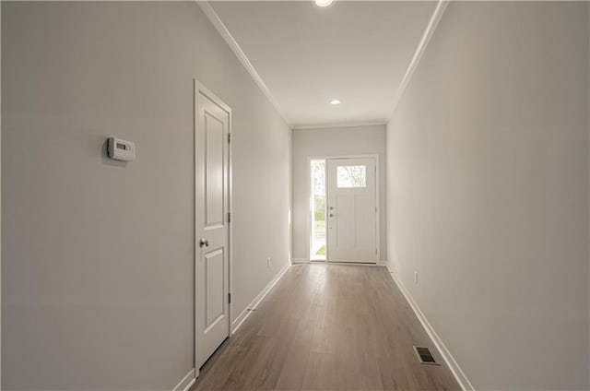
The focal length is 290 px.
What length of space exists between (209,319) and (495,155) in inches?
85.1

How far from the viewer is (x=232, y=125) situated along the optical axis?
9.19 feet

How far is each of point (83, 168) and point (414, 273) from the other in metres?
3.17

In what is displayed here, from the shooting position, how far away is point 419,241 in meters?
2.99

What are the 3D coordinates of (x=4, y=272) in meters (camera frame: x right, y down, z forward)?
(-0.89, 0.24, 0.89)

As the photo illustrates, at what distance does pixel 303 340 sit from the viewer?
2.51 metres

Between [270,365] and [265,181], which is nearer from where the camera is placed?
[270,365]

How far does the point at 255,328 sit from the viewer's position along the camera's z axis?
2775 millimetres

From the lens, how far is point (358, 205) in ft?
18.3

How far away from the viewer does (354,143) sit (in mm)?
5590

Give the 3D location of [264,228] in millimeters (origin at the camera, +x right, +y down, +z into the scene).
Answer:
(-401, 425, 3779)

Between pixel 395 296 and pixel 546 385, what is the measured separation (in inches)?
104

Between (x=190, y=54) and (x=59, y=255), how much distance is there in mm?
1525

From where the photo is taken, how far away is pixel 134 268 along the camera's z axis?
145 cm

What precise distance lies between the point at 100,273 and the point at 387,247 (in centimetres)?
490

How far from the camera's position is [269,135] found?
4.16 metres

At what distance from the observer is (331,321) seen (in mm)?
2906

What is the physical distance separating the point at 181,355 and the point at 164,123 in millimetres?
1442

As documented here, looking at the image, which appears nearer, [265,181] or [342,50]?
[342,50]

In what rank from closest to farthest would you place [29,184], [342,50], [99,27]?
[29,184] < [99,27] < [342,50]

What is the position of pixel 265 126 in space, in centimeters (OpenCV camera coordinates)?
(-40, -94, 399)

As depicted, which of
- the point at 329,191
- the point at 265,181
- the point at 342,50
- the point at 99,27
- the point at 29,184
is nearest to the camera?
the point at 29,184
